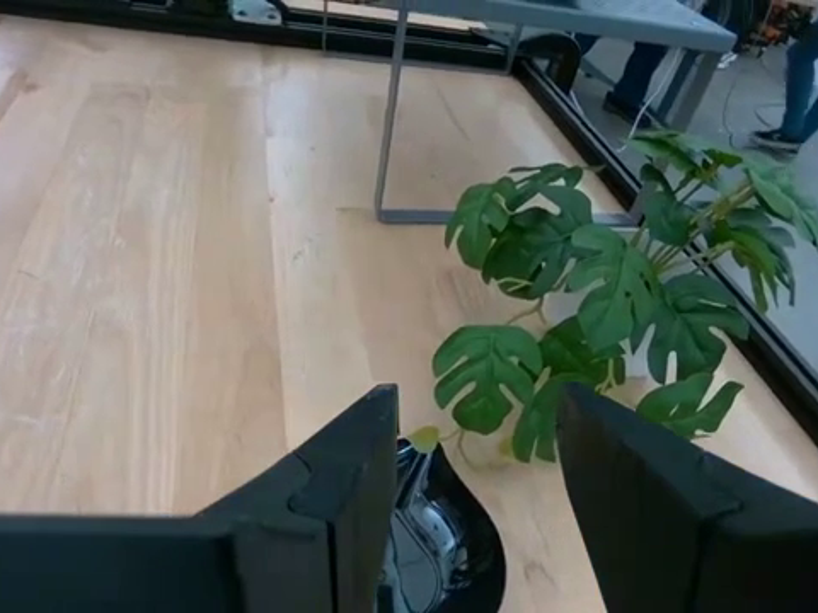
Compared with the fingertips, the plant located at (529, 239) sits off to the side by 4 cm to the right.
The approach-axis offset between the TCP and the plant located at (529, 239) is 17 cm.
